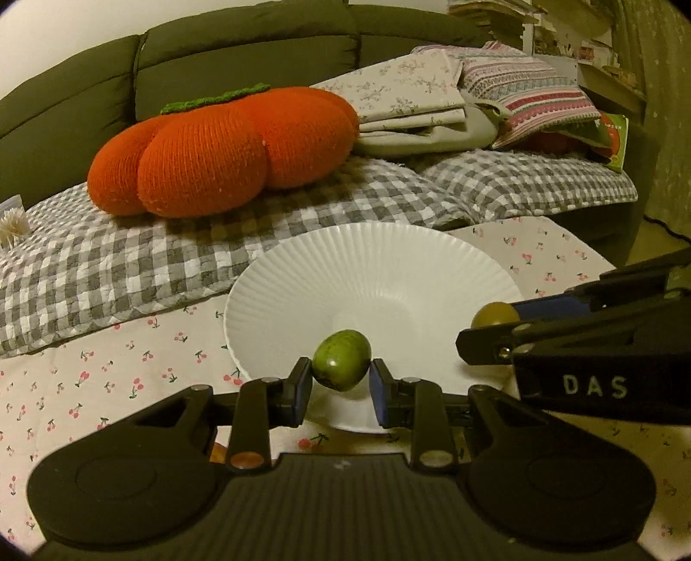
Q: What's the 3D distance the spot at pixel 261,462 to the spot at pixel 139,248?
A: approx. 29.2 centimetres
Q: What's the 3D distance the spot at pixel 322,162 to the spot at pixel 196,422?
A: approx. 28.9 centimetres
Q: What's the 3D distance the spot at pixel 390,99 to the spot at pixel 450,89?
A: approx. 10.7 centimetres
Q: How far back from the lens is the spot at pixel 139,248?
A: approx. 27.3 centimetres
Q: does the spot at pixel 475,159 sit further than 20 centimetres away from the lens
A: yes
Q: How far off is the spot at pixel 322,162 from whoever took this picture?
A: approx. 31.0 centimetres
